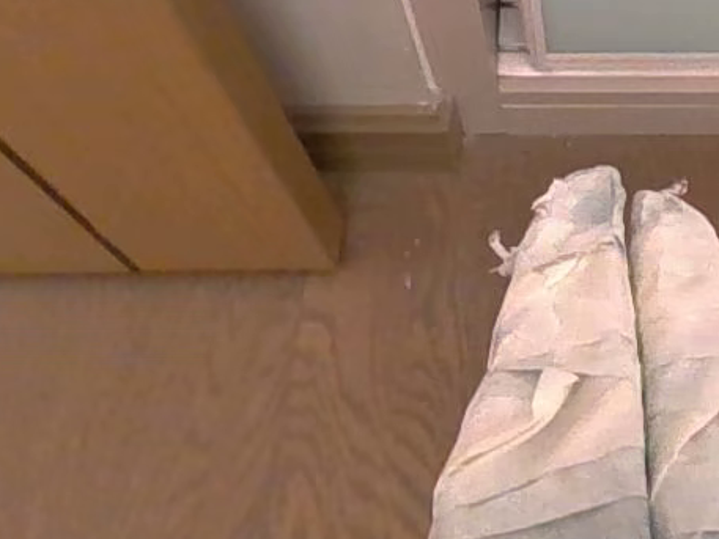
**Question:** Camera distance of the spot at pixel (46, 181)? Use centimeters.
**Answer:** about 66.0 cm

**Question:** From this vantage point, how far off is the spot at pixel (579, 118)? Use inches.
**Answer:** about 29.9 in

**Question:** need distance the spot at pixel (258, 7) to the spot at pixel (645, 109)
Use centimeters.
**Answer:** about 29.0 cm

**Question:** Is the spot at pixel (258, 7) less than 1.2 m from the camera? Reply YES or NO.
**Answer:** YES

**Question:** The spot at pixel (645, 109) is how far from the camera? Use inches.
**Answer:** about 29.1 in

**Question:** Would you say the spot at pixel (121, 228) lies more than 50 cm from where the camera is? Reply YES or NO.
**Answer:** YES

